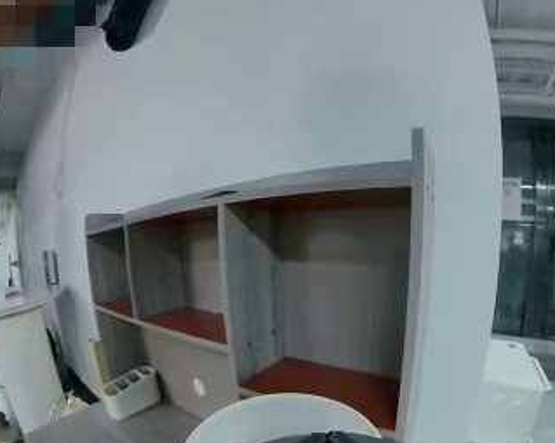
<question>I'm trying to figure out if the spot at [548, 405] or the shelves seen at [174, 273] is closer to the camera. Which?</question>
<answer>the shelves seen at [174, 273]</answer>
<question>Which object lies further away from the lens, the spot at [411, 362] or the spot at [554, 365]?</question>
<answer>the spot at [554, 365]</answer>
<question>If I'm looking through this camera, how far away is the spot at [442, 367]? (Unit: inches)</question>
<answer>about 11.3 inches</answer>
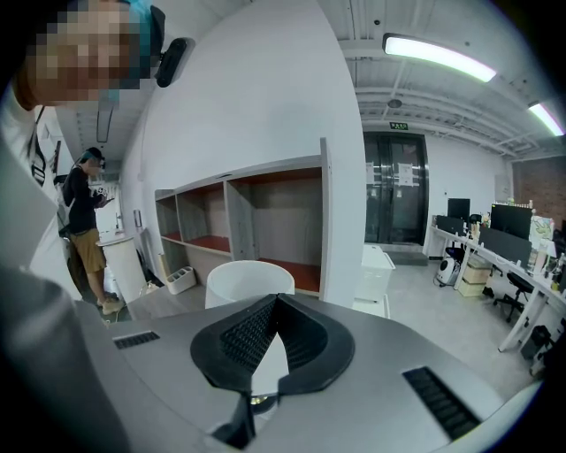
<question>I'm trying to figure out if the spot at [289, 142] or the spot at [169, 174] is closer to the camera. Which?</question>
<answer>the spot at [289, 142]</answer>
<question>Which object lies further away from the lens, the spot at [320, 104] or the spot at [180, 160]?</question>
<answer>the spot at [180, 160]</answer>
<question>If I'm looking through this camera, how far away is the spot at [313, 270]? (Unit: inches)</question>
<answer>about 15.4 inches</answer>
